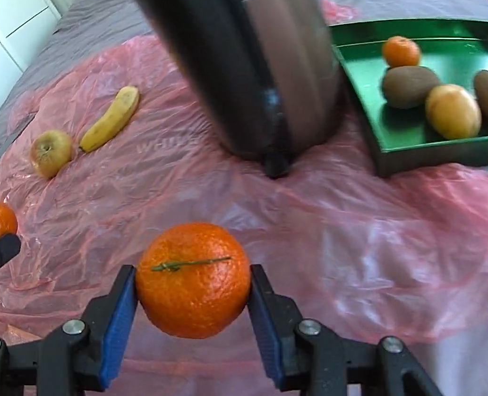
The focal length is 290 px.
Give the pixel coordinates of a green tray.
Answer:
(450, 151)

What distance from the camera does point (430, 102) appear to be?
0.666 feet

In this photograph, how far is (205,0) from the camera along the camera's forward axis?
0.093 metres

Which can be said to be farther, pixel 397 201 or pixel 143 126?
pixel 143 126

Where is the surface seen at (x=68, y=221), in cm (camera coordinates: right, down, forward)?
(-18.4, 2.7, 26.7)

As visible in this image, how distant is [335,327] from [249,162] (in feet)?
0.515

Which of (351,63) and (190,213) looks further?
(351,63)

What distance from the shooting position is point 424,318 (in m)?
0.128

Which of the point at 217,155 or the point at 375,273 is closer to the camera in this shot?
the point at 375,273

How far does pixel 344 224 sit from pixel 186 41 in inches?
5.44

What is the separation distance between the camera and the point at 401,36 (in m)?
0.299

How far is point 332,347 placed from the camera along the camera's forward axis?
0.070 metres

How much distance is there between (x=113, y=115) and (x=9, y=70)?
127.5cm

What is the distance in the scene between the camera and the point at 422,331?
4.99 inches

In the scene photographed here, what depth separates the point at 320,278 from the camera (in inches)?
6.49

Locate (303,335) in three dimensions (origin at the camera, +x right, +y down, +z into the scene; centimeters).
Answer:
(1.8, 3.9, 7.6)

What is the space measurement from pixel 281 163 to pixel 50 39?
53.57 inches

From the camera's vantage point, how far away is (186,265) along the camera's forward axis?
100 millimetres
